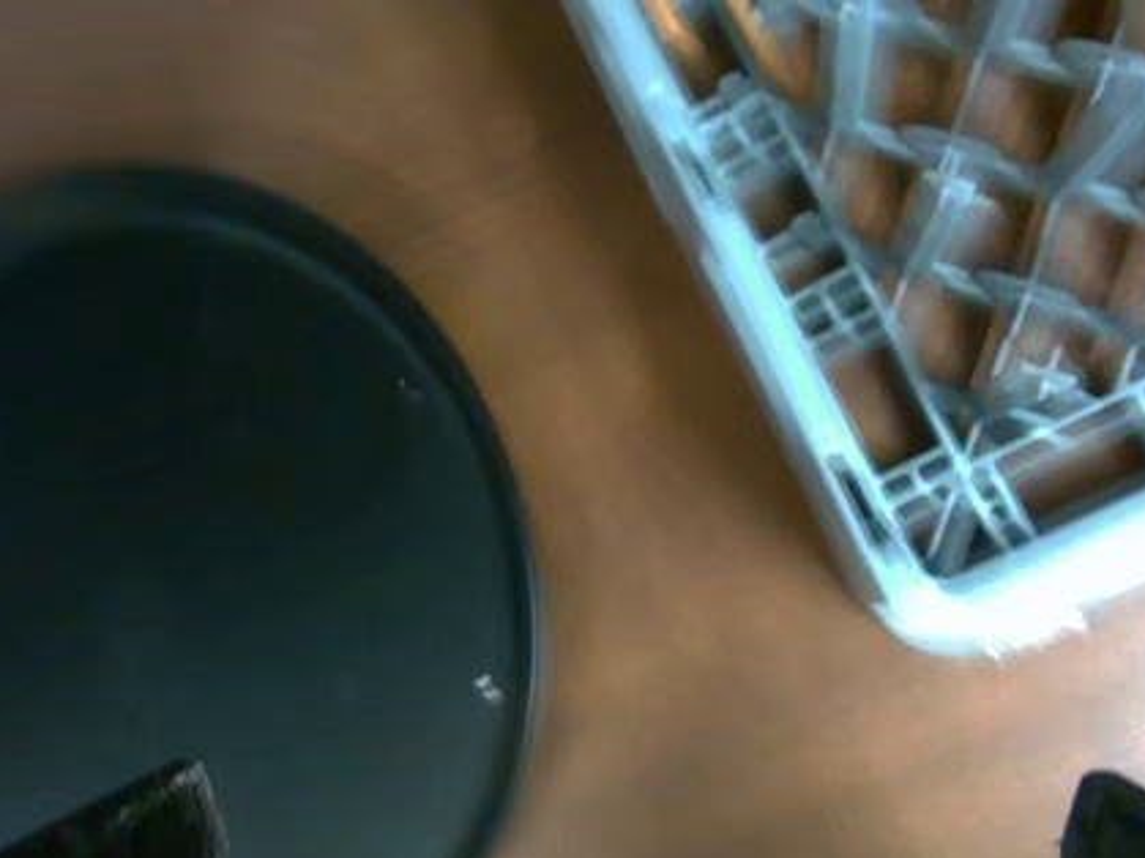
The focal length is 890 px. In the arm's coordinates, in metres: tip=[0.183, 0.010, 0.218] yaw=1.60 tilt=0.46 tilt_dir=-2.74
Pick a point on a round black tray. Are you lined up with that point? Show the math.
Round black tray: at (148, 545)
Going straight down, the gripper lands at: (755, 588)
Error right in the image ≈ -0.247 m
Error up in the image ≈ 0.012 m
Image right, in the arm's axes = (cos(yaw), sin(yaw)) = (cos(1.60), sin(1.60)) = (-0.029, 1.000)
Image up, in the arm's axes = (-sin(yaw), cos(yaw)) = (-1.000, -0.029)
Move = error right × image right + error up × image up = -0.247 × (-0.029, 1.000) + 0.012 × (-1.000, -0.029) = (-0.005, -0.247) m
Target = tip + move = (0.183, 0.010) + (-0.005, -0.247) = (0.178, -0.237) m
Distance to move = √((-0.005)² + (-0.247)²) = 0.247 m
Lined up (within 0.02 m)? 0.247 ≥ 0.02, so no
